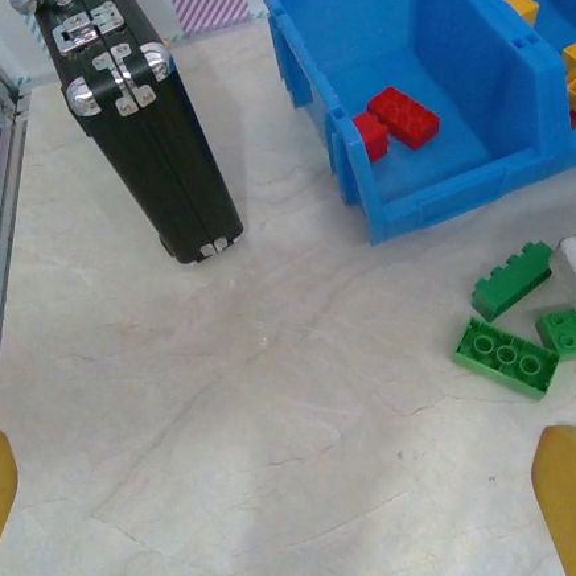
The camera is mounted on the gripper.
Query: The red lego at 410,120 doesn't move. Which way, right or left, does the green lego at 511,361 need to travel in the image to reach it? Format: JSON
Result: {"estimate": "left"}
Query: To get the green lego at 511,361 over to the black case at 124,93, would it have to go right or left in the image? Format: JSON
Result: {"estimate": "left"}
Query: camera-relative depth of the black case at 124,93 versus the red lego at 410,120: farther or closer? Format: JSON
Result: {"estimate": "closer"}
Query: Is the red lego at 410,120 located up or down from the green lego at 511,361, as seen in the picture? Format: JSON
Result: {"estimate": "up"}
